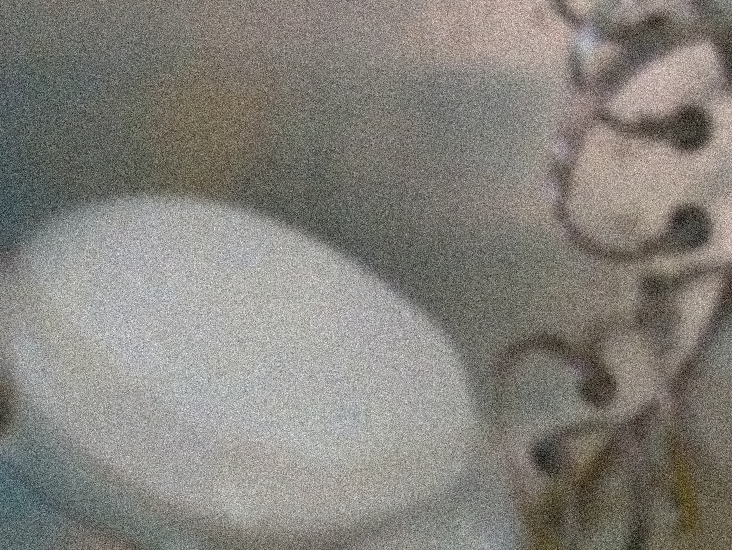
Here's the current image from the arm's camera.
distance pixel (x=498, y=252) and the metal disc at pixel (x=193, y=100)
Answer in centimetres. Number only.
5.3
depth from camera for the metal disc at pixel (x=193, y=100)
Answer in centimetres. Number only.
12.8
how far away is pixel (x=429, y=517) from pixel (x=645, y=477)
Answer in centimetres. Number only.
2.9
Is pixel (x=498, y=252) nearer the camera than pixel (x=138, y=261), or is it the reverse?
pixel (x=498, y=252)
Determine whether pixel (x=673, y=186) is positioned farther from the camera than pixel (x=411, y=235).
No
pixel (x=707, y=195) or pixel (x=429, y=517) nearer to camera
pixel (x=707, y=195)
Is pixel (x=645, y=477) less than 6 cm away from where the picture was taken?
No
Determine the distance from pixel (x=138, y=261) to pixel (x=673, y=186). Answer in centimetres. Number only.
8.9
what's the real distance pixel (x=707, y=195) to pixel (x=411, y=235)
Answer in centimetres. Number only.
3.6
